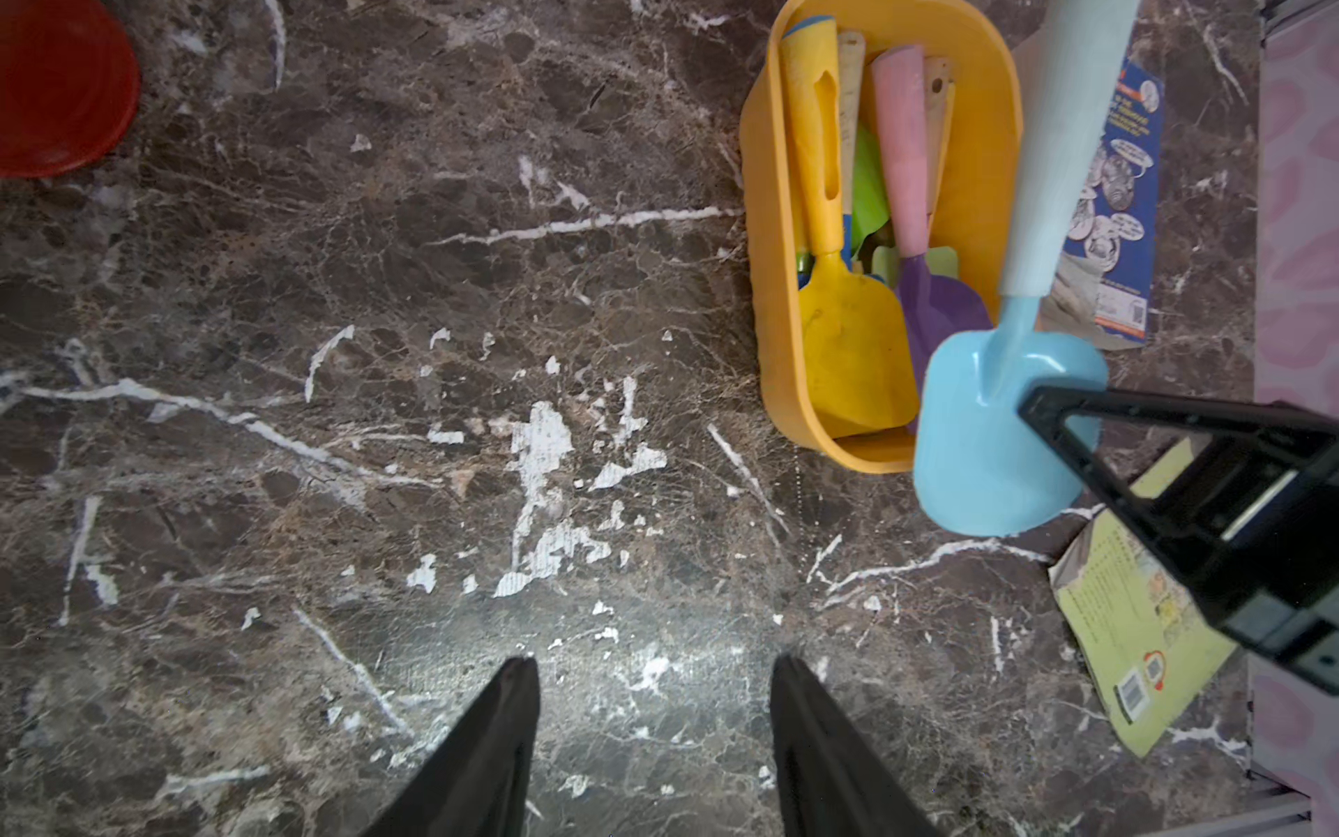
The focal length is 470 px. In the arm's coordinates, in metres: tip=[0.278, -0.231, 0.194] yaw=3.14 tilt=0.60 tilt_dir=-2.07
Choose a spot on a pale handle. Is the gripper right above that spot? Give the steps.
Pale handle: at (1085, 30)
Going straight down, the gripper lands at: (556, 526)
Gap right in the picture ≈ 0.158 m
Gap up in the picture ≈ 0.175 m
Picture right, in the arm's axes = (cos(yaw), sin(yaw)) = (cos(3.14), sin(3.14)) = (-1.000, 0.002)
Picture up, in the arm's axes = (-sin(yaw), cos(yaw)) = (-0.002, -1.000)
Move = gap right × picture right + gap up × picture up = 0.158 × (-1.000, 0.002) + 0.175 × (-0.002, -1.000) = (-0.158, -0.175) m
Goal = tip + move = (0.278, -0.231) + (-0.158, -0.175) = (0.120, -0.406) m
Distance to move = √((-0.158)² + (-0.175)²) = 0.236 m
Lined up (within 0.02 m)? 0.236 ≥ 0.02, so no
